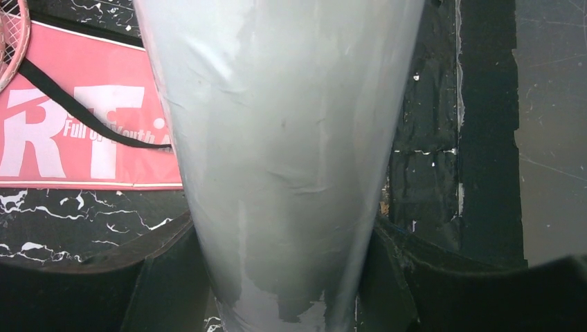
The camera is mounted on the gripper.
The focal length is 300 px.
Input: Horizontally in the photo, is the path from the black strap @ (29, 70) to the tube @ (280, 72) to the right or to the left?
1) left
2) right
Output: 2)
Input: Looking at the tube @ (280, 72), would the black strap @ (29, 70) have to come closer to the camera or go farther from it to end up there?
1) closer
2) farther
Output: 1)
